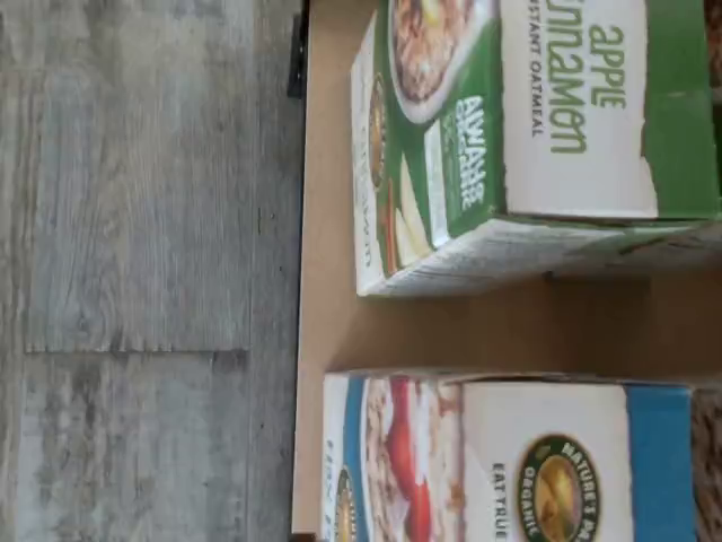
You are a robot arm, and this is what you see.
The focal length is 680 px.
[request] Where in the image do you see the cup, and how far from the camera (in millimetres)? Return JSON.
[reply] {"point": null, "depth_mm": null}
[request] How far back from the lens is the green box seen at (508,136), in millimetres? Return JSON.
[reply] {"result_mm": 172}
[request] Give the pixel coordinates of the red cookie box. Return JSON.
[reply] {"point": null}
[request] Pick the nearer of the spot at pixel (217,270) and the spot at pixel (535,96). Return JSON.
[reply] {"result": "spot at pixel (535,96)"}
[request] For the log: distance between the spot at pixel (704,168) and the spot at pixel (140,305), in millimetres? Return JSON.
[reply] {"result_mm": 340}
